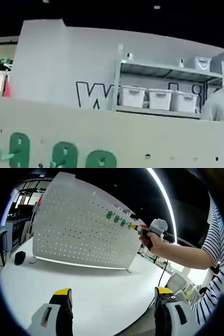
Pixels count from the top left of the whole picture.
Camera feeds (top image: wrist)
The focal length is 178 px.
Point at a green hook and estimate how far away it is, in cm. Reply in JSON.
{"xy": [100, 165], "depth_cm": 15.6}
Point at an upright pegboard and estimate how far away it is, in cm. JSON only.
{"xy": [170, 165], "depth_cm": 15.0}
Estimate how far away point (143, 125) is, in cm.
15.8
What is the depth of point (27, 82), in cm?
266.0
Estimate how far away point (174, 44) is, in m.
2.689
